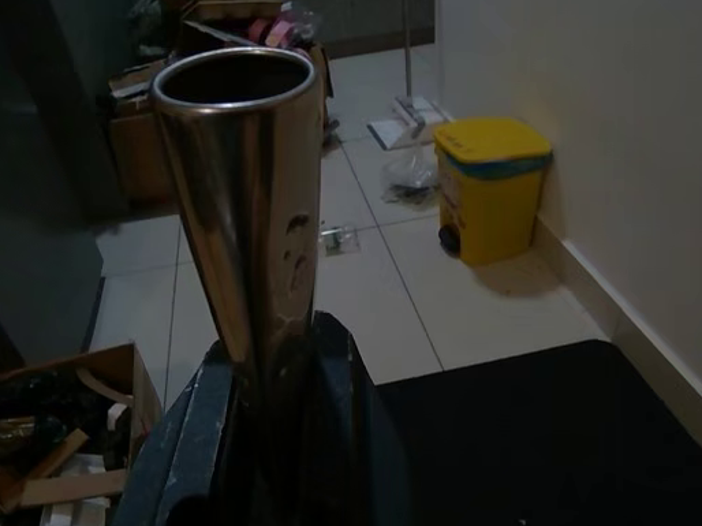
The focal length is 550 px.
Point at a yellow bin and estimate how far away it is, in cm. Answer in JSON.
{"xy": [492, 159], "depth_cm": 112.2}
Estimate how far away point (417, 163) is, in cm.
151.4
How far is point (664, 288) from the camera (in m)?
0.91
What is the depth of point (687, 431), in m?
0.88
